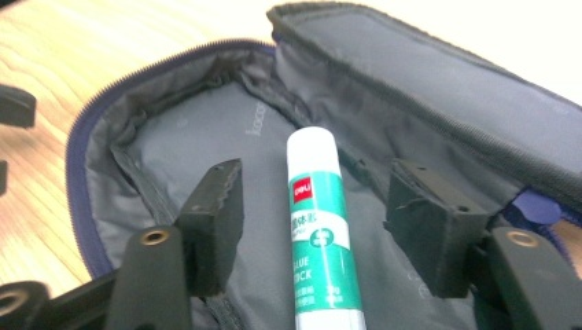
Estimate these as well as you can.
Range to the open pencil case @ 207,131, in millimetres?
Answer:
180
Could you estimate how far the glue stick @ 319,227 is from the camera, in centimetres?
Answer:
11.8
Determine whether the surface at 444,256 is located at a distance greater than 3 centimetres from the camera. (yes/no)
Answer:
Yes
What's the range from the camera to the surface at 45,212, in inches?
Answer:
6.8
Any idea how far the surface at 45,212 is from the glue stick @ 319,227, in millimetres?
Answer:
162
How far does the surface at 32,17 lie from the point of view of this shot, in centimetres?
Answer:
30.9
